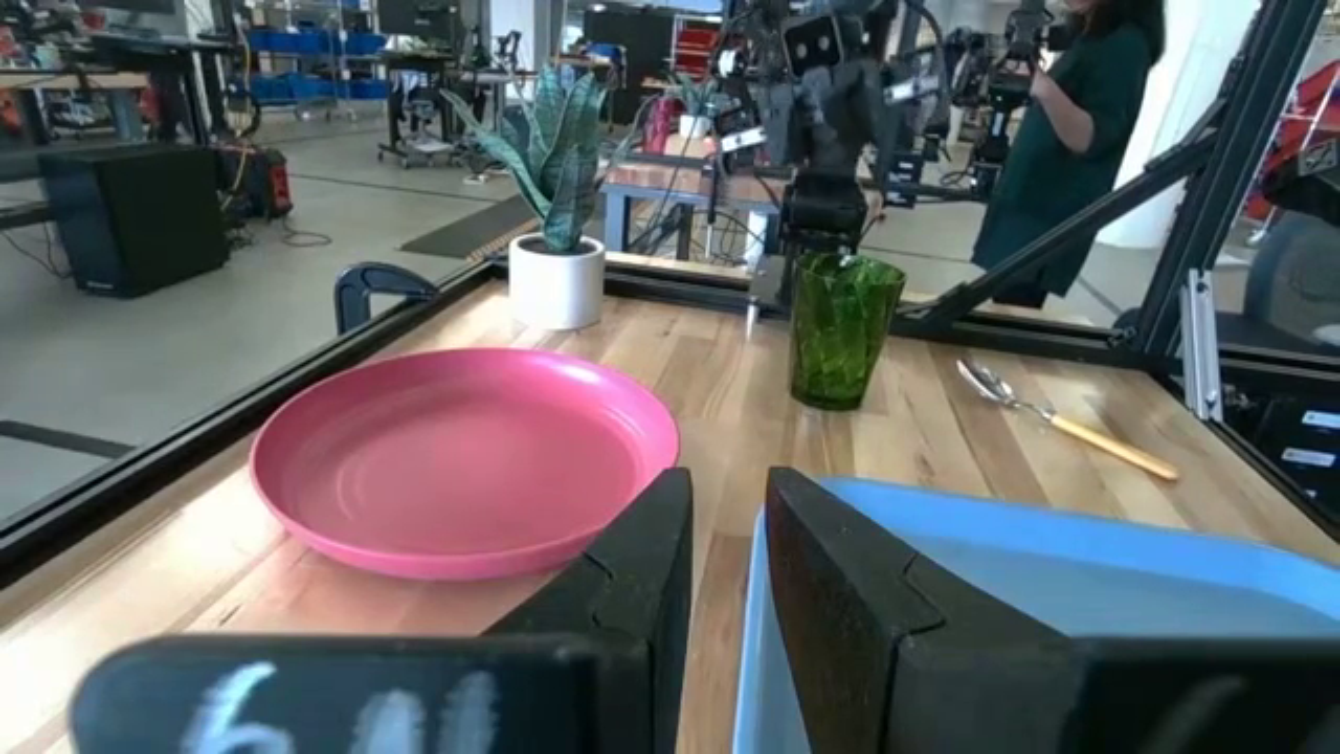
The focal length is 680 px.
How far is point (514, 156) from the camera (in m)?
0.622
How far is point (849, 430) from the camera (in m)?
0.538
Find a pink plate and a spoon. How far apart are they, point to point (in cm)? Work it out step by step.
Pink plate: pixel (449, 463), depth: about 43.7 cm
Spoon: pixel (993, 388), depth: about 62.4 cm
Gap across the image: about 44.2 cm
Depth gap = 62.4 - 43.7 = 18.7 cm
Straight-line distance = sqrt(gap across the image^2 + depth gap^2) = sqrt(44.2^2 + 18.7^2) = 48.0 cm
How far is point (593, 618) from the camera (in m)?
0.060
